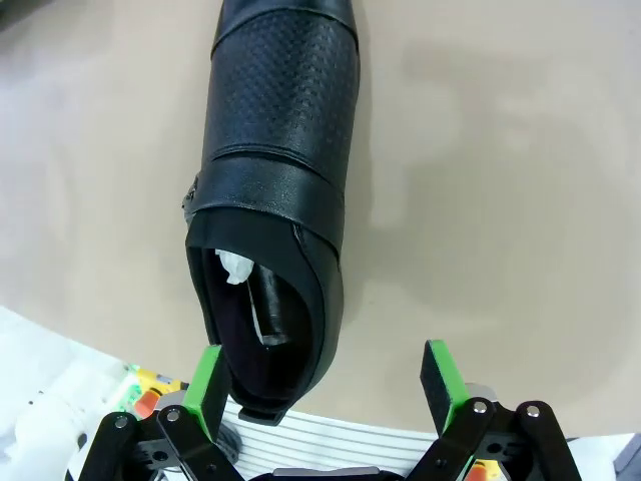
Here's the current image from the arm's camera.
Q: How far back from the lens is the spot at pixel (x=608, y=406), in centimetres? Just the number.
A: 23.4
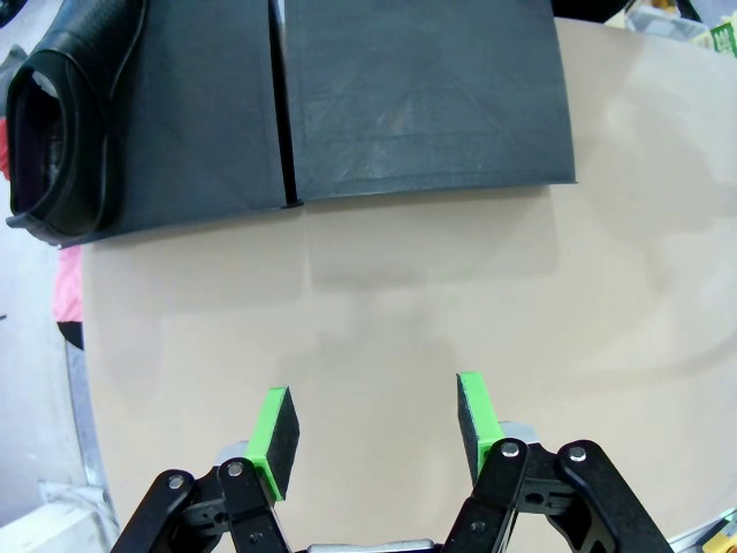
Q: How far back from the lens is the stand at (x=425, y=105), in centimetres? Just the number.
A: 28.3
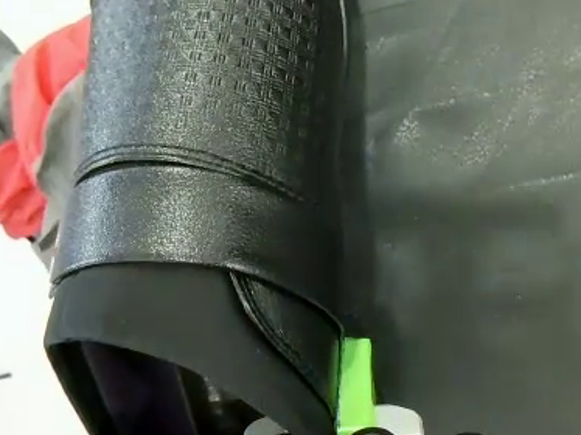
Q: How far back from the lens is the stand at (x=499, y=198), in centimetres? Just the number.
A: 19.5
